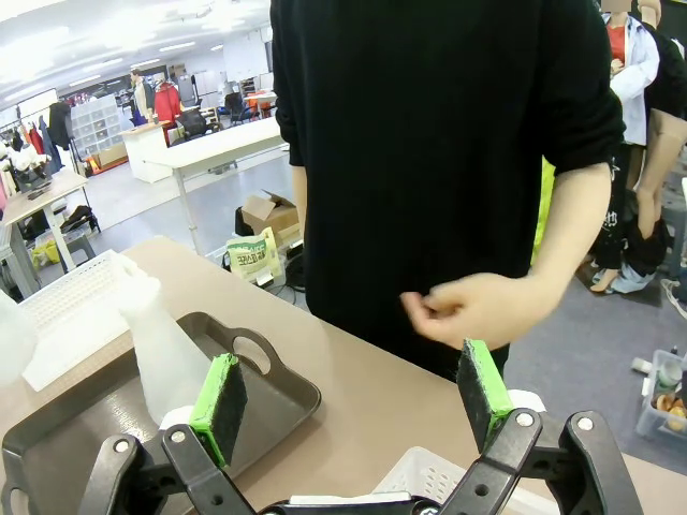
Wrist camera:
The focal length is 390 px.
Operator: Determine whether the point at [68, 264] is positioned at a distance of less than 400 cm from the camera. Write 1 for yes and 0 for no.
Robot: 1
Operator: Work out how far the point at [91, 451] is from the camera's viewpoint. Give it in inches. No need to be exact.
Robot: Around 15 in.
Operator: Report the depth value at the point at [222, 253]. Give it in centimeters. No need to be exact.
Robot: Looks like 242 cm.
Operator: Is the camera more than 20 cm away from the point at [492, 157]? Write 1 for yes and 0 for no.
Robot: 1
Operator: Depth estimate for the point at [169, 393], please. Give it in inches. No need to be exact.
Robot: 14 in, roughly.
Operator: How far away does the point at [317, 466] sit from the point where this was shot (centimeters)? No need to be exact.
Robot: I'd say 36 cm.
